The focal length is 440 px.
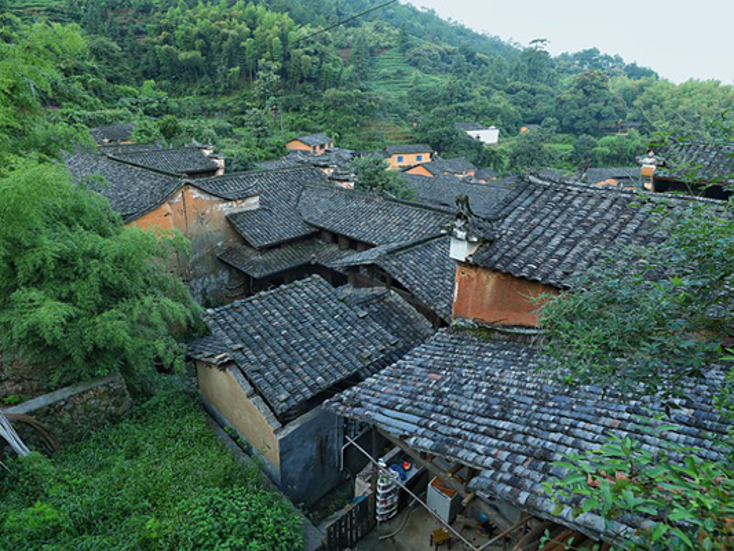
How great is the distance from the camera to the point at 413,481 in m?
7.69

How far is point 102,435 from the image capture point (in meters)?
8.34

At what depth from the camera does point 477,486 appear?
14.9 ft

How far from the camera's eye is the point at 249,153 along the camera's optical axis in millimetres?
44554

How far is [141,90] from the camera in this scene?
208 ft

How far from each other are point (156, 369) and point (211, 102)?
63834 mm

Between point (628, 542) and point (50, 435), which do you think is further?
point (50, 435)

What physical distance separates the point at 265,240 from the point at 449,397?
12.8 metres

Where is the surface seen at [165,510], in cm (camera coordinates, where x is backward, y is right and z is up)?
(-654, -306, -356)

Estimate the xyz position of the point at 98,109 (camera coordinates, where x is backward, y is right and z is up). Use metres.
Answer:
(-50.57, -31.72, 19.58)

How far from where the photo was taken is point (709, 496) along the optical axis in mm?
2186

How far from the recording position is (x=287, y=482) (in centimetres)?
820

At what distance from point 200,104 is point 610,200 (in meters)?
68.6

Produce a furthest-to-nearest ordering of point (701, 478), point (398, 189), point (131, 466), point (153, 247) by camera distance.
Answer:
point (398, 189) > point (153, 247) > point (131, 466) > point (701, 478)

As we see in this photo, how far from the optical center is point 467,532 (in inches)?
262

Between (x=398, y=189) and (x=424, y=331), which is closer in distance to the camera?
(x=424, y=331)

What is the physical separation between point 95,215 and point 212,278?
342 inches

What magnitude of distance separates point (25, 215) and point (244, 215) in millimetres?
11112

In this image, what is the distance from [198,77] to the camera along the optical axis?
72177 mm

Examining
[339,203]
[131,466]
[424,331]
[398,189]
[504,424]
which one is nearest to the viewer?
[504,424]

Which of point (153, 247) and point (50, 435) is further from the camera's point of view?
point (153, 247)

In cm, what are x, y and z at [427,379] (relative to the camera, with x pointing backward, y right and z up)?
(-702, 96, -167)

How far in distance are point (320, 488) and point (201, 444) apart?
260cm
